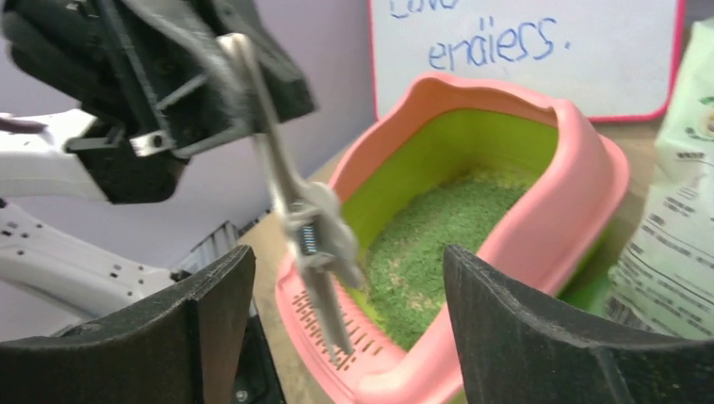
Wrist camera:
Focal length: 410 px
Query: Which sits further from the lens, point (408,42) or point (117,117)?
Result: Point (408,42) is further away.
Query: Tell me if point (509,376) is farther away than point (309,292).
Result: Nope
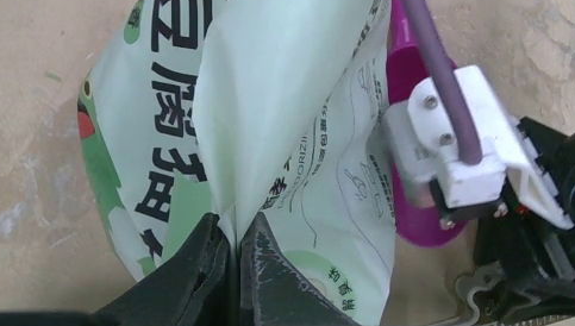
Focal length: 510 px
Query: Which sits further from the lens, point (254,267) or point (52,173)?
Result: Point (52,173) is further away.
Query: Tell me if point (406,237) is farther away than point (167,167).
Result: Yep
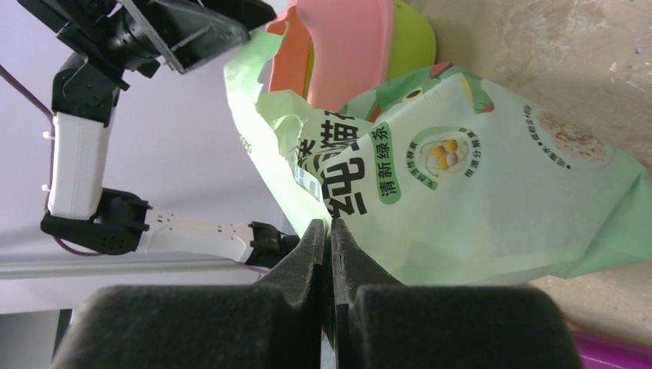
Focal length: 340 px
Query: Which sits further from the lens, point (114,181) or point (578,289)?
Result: Point (114,181) is further away.
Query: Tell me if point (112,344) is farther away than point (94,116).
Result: Nope
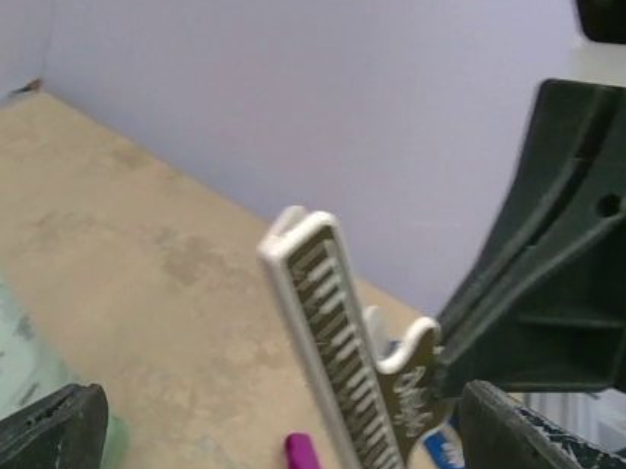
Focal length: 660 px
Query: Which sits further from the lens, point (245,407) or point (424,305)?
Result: Point (424,305) is further away.
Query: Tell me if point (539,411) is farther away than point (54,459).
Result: Yep
